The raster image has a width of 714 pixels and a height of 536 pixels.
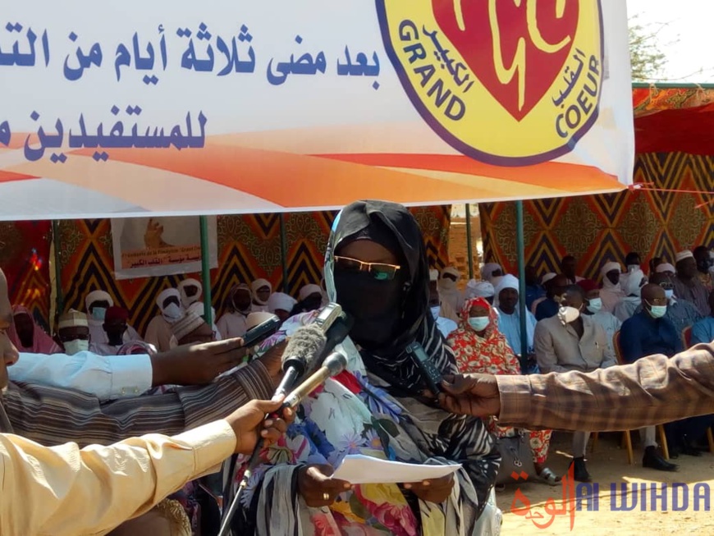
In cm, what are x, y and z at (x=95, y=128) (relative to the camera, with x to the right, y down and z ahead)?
(-119, -63, 388)

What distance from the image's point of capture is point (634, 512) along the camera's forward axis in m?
6.12

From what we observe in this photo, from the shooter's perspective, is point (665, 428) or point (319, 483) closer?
point (319, 483)

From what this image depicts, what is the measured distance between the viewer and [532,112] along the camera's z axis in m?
5.47

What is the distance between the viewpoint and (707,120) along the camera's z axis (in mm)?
9141

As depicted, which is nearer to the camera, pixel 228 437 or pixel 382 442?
pixel 228 437

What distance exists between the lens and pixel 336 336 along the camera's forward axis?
2215 millimetres

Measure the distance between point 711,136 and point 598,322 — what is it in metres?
3.43

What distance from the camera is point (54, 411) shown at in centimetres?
228

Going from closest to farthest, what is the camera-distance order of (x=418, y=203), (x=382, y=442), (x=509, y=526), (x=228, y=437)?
(x=228, y=437), (x=382, y=442), (x=418, y=203), (x=509, y=526)

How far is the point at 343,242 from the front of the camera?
242cm

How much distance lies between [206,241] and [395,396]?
249 centimetres

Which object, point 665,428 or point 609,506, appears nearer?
point 609,506

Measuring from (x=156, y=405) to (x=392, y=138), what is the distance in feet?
8.98

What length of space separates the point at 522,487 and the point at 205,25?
14.1ft

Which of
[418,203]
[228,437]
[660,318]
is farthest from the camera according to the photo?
[660,318]

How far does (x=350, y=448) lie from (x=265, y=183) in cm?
235

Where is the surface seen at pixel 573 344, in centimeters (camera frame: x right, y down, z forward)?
(184, 65, 727)

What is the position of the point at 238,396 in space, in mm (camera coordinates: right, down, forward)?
(-352, 383, 2533)

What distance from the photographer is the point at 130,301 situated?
28.3 feet

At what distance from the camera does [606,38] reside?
19.9 feet

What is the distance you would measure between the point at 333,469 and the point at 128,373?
77cm

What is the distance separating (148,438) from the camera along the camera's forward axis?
1.77 meters
